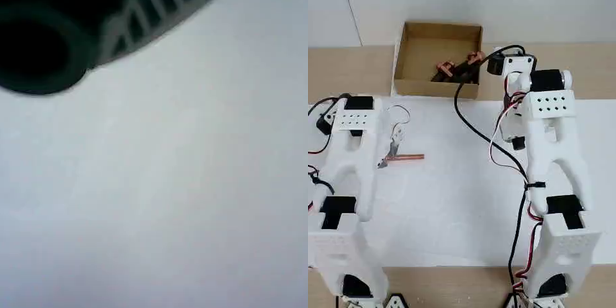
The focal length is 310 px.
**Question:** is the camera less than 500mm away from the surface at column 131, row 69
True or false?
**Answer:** True.

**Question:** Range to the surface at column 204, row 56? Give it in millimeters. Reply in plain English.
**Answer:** The camera sees the surface at column 204, row 56 at a depth of 193mm.

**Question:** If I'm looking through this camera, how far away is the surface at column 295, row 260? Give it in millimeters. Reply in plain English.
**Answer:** The scene depth at the surface at column 295, row 260 is 236mm.

